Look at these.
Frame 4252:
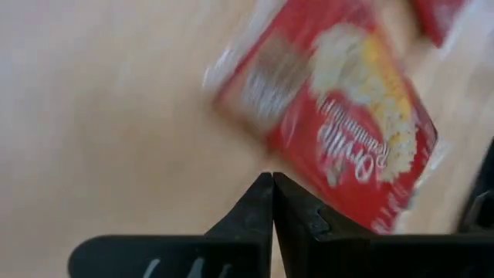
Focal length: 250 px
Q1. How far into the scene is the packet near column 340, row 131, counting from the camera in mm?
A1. 139 mm

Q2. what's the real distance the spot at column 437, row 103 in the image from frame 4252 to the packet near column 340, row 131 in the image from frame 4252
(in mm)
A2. 146 mm

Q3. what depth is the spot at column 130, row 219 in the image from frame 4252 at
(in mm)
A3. 104 mm

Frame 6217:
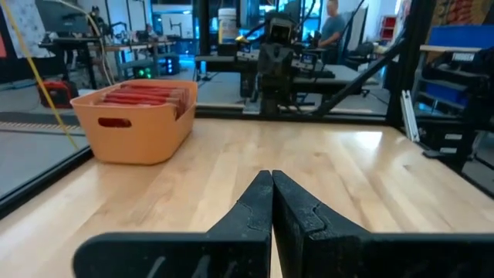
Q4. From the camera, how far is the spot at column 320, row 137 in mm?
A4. 633 mm

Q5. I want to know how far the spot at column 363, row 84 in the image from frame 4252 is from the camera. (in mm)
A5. 146 mm

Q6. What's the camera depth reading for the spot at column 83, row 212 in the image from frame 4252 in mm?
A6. 96 mm

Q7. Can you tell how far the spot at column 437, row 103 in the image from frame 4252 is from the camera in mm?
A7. 221 mm

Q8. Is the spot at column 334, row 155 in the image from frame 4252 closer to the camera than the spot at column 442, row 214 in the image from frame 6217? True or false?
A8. true

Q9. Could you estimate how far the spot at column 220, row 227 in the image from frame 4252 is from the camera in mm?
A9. 60 mm

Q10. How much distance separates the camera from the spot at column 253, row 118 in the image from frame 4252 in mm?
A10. 121 mm

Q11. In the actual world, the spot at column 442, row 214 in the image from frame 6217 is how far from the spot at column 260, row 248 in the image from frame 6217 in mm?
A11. 437 mm

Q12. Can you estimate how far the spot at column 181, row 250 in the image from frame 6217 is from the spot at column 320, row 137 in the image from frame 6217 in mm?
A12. 628 mm

